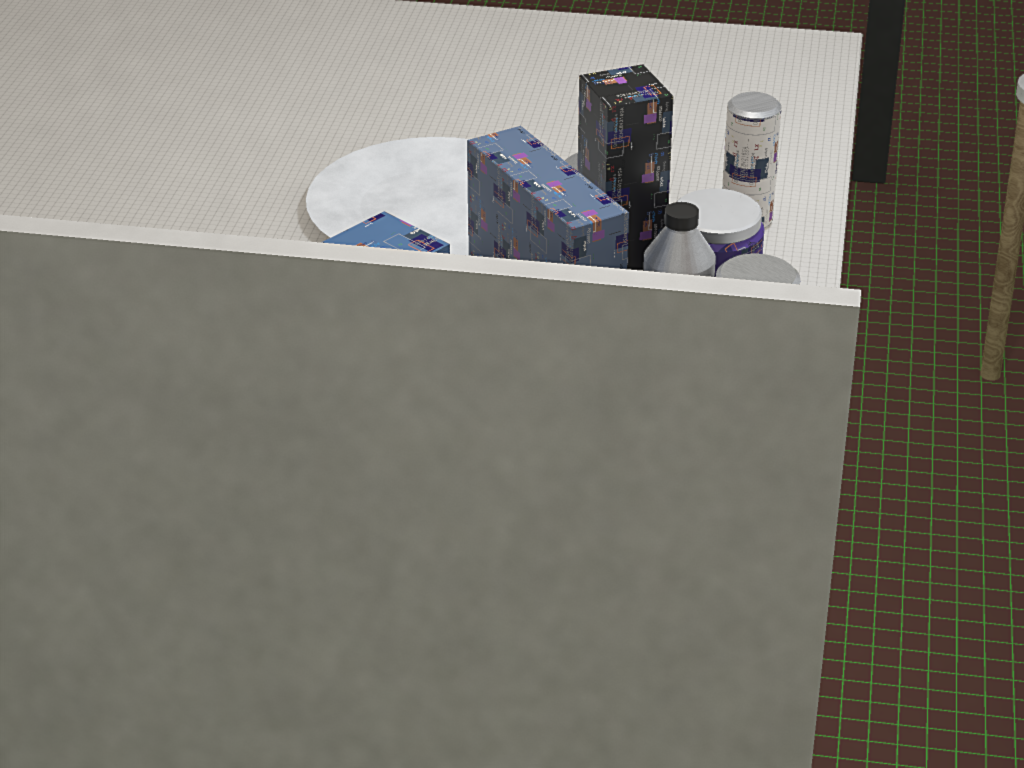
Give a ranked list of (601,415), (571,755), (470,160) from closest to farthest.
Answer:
(601,415), (571,755), (470,160)

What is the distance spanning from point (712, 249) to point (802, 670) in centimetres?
58.0

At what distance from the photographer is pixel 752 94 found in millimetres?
2123

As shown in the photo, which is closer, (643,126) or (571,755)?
(571,755)

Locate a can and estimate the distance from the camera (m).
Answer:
(753, 148), 2.109 m

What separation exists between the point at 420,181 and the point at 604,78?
12.61 inches

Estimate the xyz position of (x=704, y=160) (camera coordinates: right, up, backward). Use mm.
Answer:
(205, 238, -2291)

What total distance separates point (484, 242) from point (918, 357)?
1.237 metres

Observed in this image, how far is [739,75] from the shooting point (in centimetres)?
245.8

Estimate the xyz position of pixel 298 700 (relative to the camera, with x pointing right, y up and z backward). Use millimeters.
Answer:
(-158, -234, -1590)

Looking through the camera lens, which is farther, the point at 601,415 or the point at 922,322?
the point at 922,322

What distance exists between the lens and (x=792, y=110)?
2386mm

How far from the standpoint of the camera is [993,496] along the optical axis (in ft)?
9.284

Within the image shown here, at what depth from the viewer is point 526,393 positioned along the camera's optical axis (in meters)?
1.399

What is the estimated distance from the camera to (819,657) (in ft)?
4.861

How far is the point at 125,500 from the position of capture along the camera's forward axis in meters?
1.510

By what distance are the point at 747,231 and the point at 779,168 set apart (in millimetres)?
322

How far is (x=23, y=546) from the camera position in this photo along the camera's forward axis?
61.06 inches
